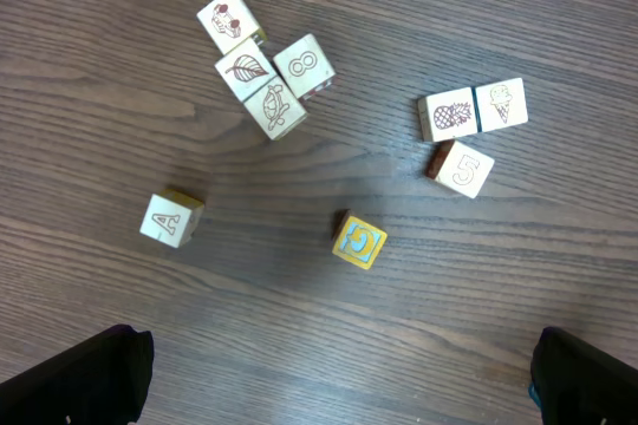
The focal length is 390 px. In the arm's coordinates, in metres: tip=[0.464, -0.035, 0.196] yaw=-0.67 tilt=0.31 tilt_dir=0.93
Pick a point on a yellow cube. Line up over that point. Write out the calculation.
Yellow cube: pixel (362, 237)
Spot straight below the gripper: (328, 218)
Gap right in the picture ≈ 0.023 m
Gap up in the picture ≈ -0.008 m
Picture right, in the arm's axes = (cos(yaw), sin(yaw)) = (cos(-0.67), sin(-0.67)) = (0.784, -0.621)
Picture up, in the arm's axes = (-sin(yaw), cos(yaw)) = (0.621, 0.784)
Move = gap right × picture right + gap up × picture up = 0.023 × (0.784, -0.621) + (-0.008) × (0.621, 0.784) = (0.013, -0.021) m
Target = tip + move = (0.464, -0.035) + (0.013, -0.021) = (0.477, -0.056) m
Length of the move = √(0.013² + (-0.021)²) = 0.025 m
Already lined up (within 0.02 m)? 0.025 ≥ 0.02, so no
